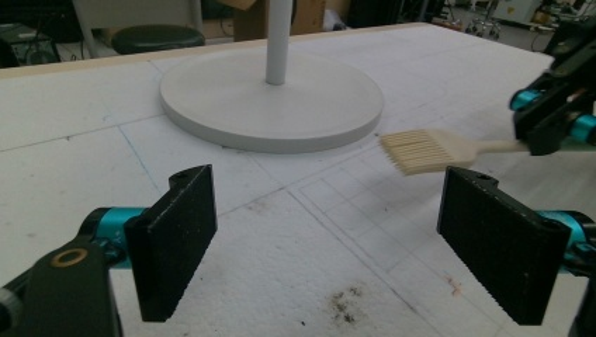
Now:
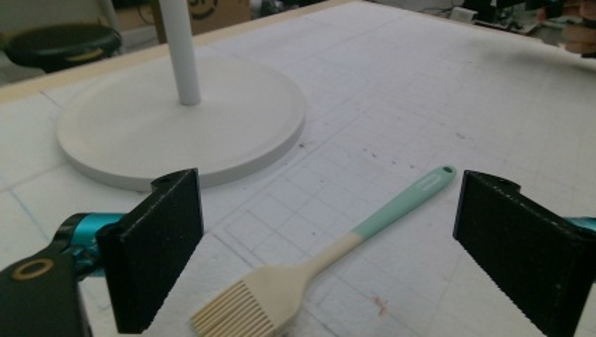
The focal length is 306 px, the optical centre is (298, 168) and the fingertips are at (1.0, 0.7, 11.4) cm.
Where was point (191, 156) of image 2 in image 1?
[274, 124]
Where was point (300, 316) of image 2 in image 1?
[368, 277]
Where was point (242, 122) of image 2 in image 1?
[322, 105]
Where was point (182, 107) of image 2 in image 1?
[266, 85]
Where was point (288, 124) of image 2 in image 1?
[366, 112]
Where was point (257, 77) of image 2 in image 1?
[338, 72]
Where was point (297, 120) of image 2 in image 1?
[374, 110]
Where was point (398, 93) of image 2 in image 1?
[477, 106]
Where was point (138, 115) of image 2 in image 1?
[229, 86]
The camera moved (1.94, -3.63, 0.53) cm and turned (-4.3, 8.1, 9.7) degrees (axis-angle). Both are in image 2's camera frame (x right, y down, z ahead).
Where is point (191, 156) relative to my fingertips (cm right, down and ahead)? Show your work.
Match in image 1: (274, 124)
Lens distortion: small
With the camera's turn undone = (274, 124) rotated by (4.3, -8.1, -9.7) degrees = (220, 108)
Shift in y = 108 - 156 = -48 px
Pixels from centre = 108 - 168 = -60 px
Depth = (focal length * move down - pixels from centre * move ahead) / shift = (306 * (-3.63) - (-60) * 0.53) / (-48) = (-1110.78 - (-31.8)) / (-48) = -1078.98 / (-48) = 22.5 cm
Right of the camera = (x - centre x) * depth / focal length = (191 - 298) * 22.5 / 306 = -7.9 cm
Down from the camera = (y - centre y) * depth / focal length = (156 - 168) * 22.5 / 306 = -0.9 cm
From the fingertips = (right, down, depth) - fingertips = (-7.9, -0.9, 22.5) - (1.0, 0.7, 11.4) = (-8.9, -1.6, 11.1) cm
Between the fingers? no
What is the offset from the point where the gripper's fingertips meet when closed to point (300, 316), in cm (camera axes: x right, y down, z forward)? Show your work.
Match in image 1: (368, 277)
Lens distortion: small
With the camera's turn undone = (368, 277) rotated by (4.3, -8.1, -9.7) degrees = (337, 240)
Shift in y = 240 - 316 = -76 px
Pixels from centre = 240 - 168 = 72 px
Depth = (focal length * move down - pixels from centre * move ahead) / shift = (306 * (-3.63) - 72 * 0.53) / (-76) = (-1110.78 - 38.16) / (-76) = -1148.94 / (-76) = 15.1 cm
Right of the camera = (x - centre x) * depth / focal length = (300 - 298) * 15.1 / 306 = 0.1 cm
Down from the camera = (y - centre y) * depth / focal length = (316 - 168) * 15.1 / 306 = 7.3 cm
From the fingertips = (right, down, depth) - fingertips = (0.1, 7.3, 15.1) - (1.0, 0.7, 11.4) = (-0.9, 6.6, 3.7) cm
Between the fingers? no
